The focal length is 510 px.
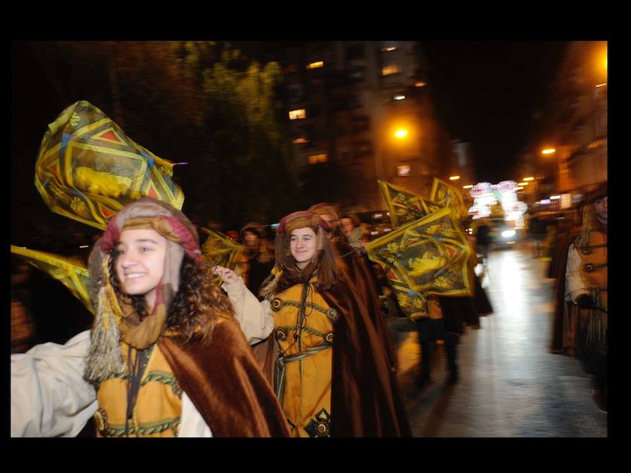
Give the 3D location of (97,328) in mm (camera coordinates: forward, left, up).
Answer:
(2422, 1040, -437)

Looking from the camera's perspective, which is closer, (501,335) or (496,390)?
(496,390)

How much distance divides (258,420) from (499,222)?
880 inches

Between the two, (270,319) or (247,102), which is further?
(247,102)

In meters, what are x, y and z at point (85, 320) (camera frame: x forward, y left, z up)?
(3.44, 1.56, -0.57)

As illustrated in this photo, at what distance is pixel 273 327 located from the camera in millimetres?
3378

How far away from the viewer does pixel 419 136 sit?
25390mm

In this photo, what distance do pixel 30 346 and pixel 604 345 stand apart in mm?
4419

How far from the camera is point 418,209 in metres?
4.16

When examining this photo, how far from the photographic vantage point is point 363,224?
6.40 metres

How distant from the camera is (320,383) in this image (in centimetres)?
338

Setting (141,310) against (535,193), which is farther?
(535,193)

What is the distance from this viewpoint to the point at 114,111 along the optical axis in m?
5.56

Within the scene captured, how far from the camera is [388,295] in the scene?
6.16 metres

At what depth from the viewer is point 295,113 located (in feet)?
17.1

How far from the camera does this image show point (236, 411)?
7.95ft

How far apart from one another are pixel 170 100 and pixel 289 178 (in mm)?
1706

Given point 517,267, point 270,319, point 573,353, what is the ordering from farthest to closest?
point 517,267 → point 573,353 → point 270,319

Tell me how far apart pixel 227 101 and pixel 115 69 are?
57.5 inches

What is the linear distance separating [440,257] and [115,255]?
2369 millimetres

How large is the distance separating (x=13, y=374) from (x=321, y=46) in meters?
3.43

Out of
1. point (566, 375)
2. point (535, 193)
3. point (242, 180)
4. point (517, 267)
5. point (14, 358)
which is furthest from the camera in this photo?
point (535, 193)

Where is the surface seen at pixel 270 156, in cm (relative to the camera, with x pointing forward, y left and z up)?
(674, 60, 105)
